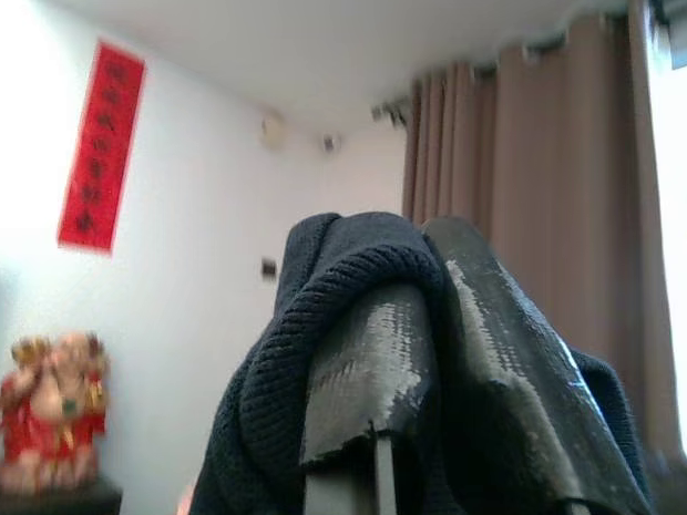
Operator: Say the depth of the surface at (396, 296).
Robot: 6.2cm.
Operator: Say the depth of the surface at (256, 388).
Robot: 6.2cm.
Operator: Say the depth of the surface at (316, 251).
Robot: 8.9cm.
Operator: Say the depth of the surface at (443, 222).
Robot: 8.9cm.
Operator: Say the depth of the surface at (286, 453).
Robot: 6.1cm.
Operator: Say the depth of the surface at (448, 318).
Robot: 6.3cm.
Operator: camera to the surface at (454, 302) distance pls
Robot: 6.3cm.
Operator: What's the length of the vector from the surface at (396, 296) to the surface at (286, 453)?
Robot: 2.6cm.
